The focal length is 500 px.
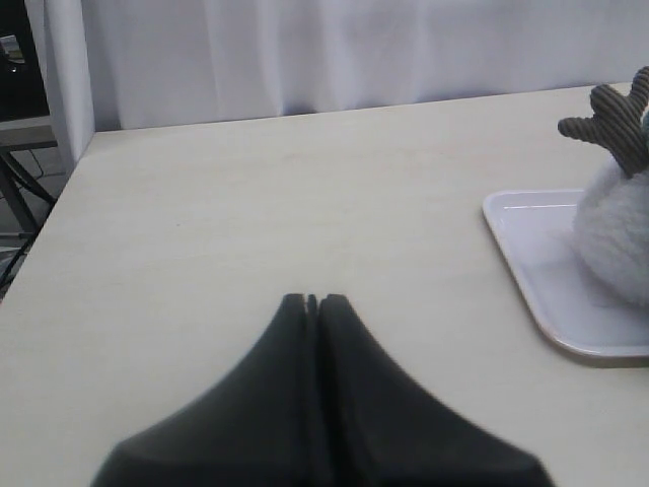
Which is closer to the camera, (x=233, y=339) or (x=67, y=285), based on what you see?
(x=233, y=339)

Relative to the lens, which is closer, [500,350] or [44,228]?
[500,350]

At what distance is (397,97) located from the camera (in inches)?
26.96

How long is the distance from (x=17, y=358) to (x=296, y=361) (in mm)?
363

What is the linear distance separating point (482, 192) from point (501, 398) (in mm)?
239

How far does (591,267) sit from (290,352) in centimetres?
33.4

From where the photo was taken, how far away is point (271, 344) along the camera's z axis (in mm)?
90

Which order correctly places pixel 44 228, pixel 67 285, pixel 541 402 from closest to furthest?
pixel 541 402, pixel 67 285, pixel 44 228

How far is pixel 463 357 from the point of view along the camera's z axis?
1.080 feet

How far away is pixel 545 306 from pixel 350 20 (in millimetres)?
430

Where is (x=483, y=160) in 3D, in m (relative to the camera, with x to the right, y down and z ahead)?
(0.175, -0.066, 0.547)

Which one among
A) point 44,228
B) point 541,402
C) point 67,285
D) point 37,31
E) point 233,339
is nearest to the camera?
point 541,402

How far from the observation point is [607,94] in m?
0.335

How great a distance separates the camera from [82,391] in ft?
1.102

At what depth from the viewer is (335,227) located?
463 mm

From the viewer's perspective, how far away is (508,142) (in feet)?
1.893

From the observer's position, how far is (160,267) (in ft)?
1.427

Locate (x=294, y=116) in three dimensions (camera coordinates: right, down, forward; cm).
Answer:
(-3.8, -14.3, 68.1)

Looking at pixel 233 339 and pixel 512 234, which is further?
pixel 512 234

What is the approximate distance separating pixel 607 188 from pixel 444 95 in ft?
1.236

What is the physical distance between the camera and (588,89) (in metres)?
0.686

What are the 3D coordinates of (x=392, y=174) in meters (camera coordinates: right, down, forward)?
(0.076, -0.050, 0.536)

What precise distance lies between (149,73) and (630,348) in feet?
1.942
